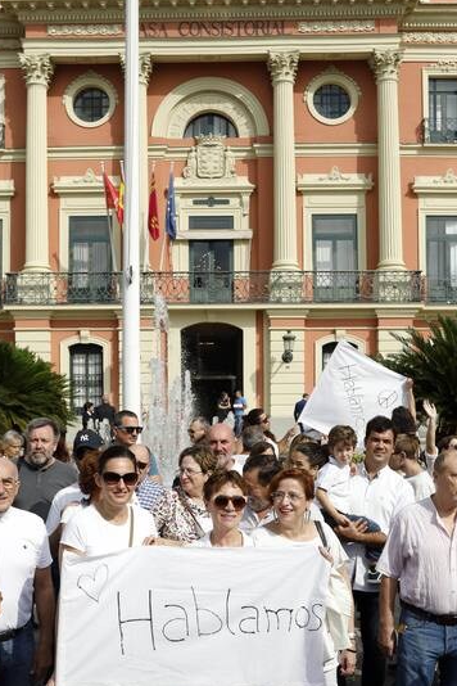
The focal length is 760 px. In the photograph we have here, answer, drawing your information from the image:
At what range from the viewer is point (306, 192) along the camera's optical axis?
25.5 meters

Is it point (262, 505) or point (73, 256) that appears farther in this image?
point (73, 256)

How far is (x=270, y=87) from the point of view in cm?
2585

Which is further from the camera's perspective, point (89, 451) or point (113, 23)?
point (113, 23)

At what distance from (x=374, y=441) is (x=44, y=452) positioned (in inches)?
101

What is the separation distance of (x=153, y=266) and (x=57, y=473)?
19.7 meters

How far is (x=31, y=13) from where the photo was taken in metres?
25.0

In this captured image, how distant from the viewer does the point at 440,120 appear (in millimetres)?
25959

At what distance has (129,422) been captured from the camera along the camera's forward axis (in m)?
6.29

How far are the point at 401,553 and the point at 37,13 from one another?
2491 cm

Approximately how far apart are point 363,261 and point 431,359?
10391mm

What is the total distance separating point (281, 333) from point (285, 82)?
807cm

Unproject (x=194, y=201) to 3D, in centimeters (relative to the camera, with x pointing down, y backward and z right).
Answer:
(-472, -2578, -114)

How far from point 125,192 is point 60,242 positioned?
15.4 metres

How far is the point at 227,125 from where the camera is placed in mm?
26188

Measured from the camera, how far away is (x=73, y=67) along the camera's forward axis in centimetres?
2581

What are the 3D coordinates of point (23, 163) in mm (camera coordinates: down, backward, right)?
(-6004, -26003, -6910)

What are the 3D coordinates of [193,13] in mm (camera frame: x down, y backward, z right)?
(-10503, -25060, -1135)

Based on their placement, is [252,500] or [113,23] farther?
[113,23]

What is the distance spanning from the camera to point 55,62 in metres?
25.4

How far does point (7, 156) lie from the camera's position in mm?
25971
